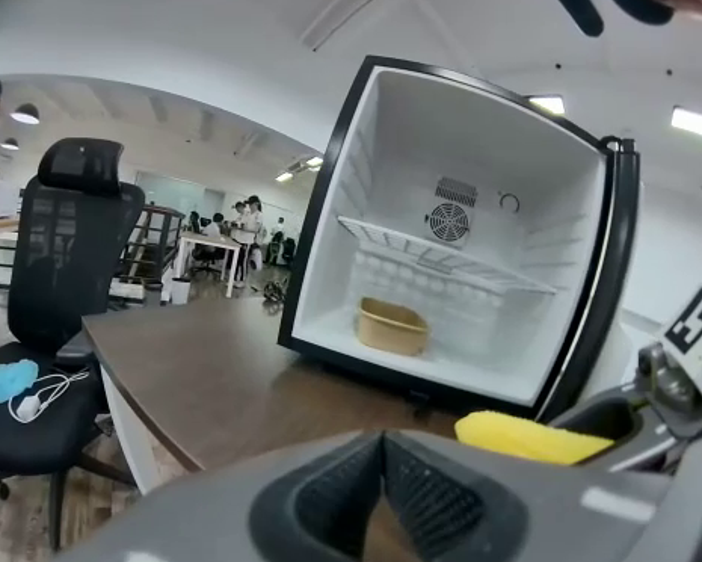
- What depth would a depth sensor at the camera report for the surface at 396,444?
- 3.2 inches
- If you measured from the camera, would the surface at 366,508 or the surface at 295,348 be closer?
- the surface at 366,508
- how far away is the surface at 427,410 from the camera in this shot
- 11.1 inches
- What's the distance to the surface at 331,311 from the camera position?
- 16.9 inches
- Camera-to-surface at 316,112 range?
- 106.1 inches
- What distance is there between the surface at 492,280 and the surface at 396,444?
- 17.2 inches
